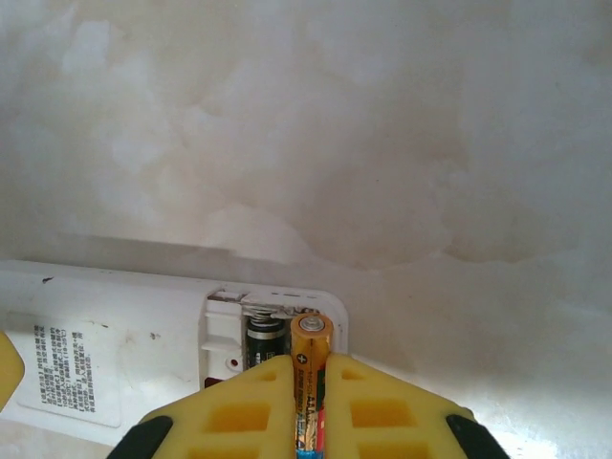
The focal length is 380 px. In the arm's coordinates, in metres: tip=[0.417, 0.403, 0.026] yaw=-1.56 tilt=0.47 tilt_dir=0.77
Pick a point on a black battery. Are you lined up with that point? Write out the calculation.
Black battery: pixel (266, 334)
Going straight down, the gripper lands at: (324, 353)
Gap right in the image ~ -0.011 m
Gap up in the image ~ 0.009 m
Image right, in the arm's axes = (cos(yaw), sin(yaw)) = (cos(-1.56), sin(-1.56)) = (0.011, -1.000)
Image up, in the arm's axes = (-sin(yaw), cos(yaw)) = (1.000, 0.011)
Move = gap right * image right + gap up * image up = -0.011 * (0.011, -1.000) + 0.009 * (1.000, 0.011) = (0.009, 0.011) m
New position = tip + move = (0.417, 0.403) + (0.009, 0.011) = (0.426, 0.414) m
Distance to move = sqrt(0.009**2 + 0.011**2) = 0.014 m
Lined up (within 0.02 m)? 0.014 < 0.02, so yes
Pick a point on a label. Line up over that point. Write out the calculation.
Label: pixel (71, 380)
Going straight down, the gripper lands at: (324, 353)
Gap right in the image ~ -0.073 m
Gap up in the image ~ -0.011 m
Image right, in the arm's axes = (cos(yaw), sin(yaw)) = (cos(-1.56), sin(-1.56)) = (0.011, -1.000)
Image up, in the arm's axes = (-sin(yaw), cos(yaw)) = (1.000, 0.011)
Move = gap right * image right + gap up * image up = -0.073 * (0.011, -1.000) + (-0.011) * (1.000, 0.011) = (-0.012, 0.073) m
New position = tip + move = (0.417, 0.403) + (-0.012, 0.073) = (0.405, 0.476) m
Distance to move = sqrt((-0.012)**2 + 0.073**2) = 0.074 m
Lined up before moving (within 0.02 m)? 0.074 >= 0.02, so no
